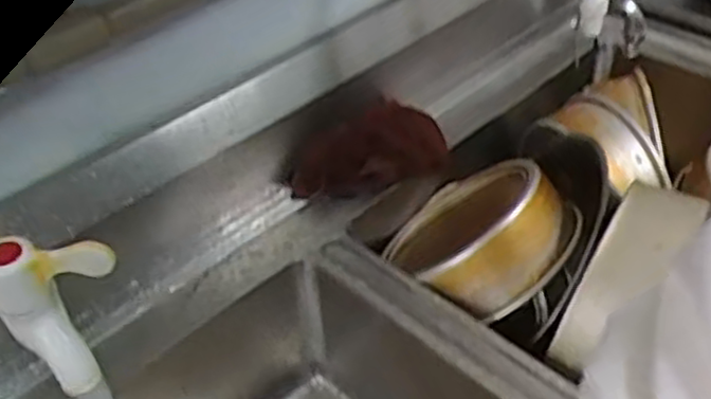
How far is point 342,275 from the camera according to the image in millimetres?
726

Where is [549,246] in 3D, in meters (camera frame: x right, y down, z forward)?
(0.179, 0.043, 0.707)

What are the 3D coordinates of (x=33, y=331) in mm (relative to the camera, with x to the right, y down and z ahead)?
(-153, 63, 369)

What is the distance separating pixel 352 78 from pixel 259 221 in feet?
0.59

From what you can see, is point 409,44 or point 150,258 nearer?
point 150,258

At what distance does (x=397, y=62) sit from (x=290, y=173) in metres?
0.17

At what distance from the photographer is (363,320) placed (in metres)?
0.84

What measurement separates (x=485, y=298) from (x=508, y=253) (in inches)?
1.82

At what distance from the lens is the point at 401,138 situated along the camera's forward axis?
844 mm

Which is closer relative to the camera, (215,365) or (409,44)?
(215,365)

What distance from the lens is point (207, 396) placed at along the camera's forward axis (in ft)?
2.51

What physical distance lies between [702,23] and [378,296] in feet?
1.92

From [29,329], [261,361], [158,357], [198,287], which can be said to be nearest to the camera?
[29,329]

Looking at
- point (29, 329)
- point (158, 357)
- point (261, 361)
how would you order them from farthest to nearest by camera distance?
1. point (261, 361)
2. point (158, 357)
3. point (29, 329)

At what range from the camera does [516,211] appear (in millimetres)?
702

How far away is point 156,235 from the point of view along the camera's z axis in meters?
0.74

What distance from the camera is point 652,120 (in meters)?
0.87

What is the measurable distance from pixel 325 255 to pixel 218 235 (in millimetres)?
111

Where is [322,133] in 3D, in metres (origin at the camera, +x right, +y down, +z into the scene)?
(-0.035, -0.068, 0.802)

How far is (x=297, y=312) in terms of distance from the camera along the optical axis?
794mm

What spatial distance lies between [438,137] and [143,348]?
400mm

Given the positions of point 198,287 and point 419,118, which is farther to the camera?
point 419,118

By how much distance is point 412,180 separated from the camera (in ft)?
2.74
